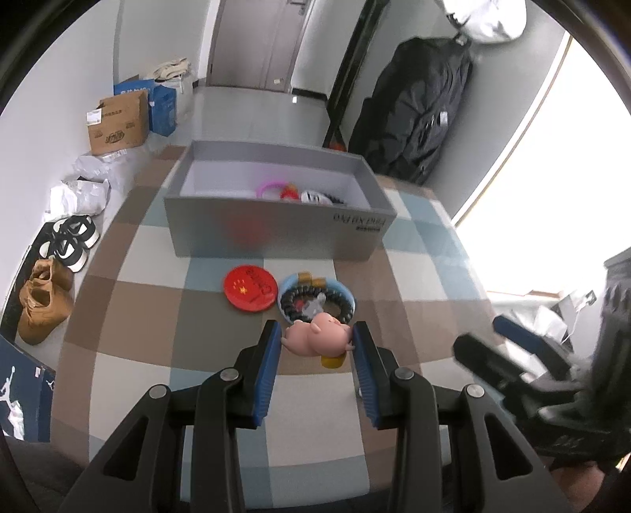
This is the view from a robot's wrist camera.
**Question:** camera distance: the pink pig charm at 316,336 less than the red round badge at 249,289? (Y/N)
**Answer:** Y

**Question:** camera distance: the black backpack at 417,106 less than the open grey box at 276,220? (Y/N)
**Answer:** N

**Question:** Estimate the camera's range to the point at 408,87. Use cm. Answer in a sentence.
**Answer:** Looking through the camera, the point at 408,87 is about 36.2 cm away.

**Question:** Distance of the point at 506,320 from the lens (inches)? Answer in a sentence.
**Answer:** The point at 506,320 is at a depth of 6.3 in.

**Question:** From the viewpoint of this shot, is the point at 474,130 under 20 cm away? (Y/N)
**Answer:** N

